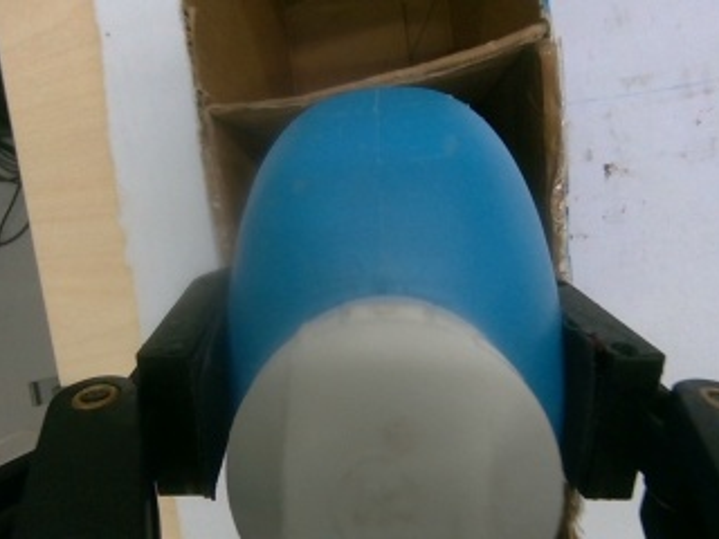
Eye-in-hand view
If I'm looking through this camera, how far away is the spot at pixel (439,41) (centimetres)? Approximately 28.7 centimetres
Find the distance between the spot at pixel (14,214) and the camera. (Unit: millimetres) Approximately 1112 millimetres
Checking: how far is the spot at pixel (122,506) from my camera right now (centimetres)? Approximately 4.9 centimetres
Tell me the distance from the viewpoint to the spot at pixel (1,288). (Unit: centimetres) Approximately 113.1 centimetres
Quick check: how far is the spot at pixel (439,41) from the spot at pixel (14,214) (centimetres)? Approximately 120.1 centimetres
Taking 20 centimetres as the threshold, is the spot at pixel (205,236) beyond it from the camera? Yes
